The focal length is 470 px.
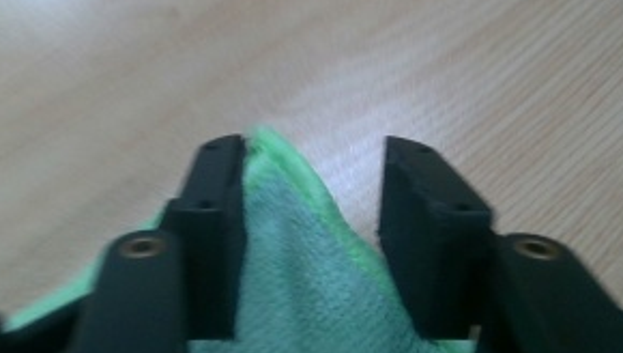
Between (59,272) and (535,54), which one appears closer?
(59,272)

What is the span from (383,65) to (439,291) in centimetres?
9.4

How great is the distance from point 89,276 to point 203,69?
0.07m

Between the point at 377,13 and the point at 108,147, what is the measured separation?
97mm

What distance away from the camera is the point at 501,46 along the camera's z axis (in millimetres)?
159

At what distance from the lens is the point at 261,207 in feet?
0.34

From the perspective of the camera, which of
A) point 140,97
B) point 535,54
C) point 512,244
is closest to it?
point 512,244

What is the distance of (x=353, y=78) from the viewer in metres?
0.15

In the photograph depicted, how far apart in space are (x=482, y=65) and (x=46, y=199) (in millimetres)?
137

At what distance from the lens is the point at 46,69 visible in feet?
0.44

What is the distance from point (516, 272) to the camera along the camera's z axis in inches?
2.49

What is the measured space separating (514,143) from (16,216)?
14.2 cm

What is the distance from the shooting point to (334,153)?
0.14 metres

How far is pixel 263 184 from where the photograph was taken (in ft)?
0.34

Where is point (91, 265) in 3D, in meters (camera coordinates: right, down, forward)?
(-0.055, 0.022, 0.113)

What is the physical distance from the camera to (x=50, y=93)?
0.13m

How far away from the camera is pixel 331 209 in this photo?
0.11 meters

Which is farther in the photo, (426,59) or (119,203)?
(426,59)

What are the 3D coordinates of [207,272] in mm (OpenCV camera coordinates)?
(-16, 15, 72)

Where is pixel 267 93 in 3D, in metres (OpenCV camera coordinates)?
(-0.013, -0.025, 0.140)

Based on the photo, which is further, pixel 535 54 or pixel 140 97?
pixel 535 54

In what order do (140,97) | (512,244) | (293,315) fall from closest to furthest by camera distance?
(512,244)
(293,315)
(140,97)
